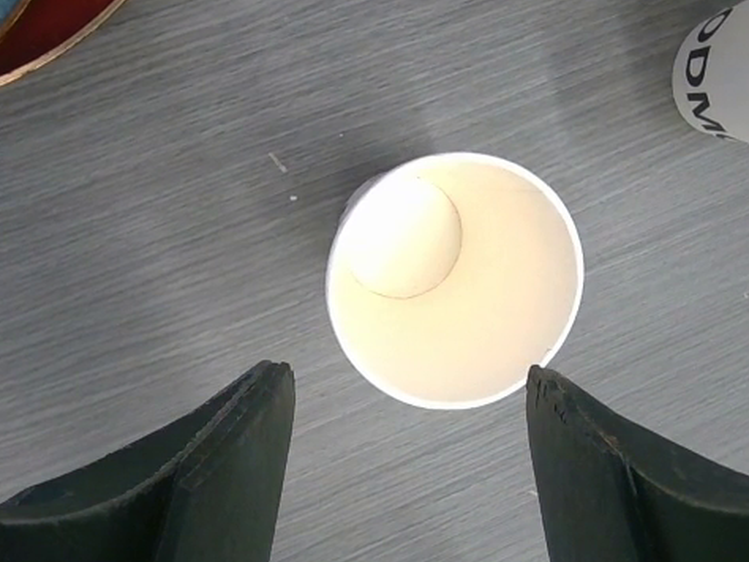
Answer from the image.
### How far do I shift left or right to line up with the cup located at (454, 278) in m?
right by 0.02 metres

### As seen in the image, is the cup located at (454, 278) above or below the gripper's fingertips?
above

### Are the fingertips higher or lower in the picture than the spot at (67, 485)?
higher

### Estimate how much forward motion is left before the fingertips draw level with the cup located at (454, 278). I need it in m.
0.12 metres

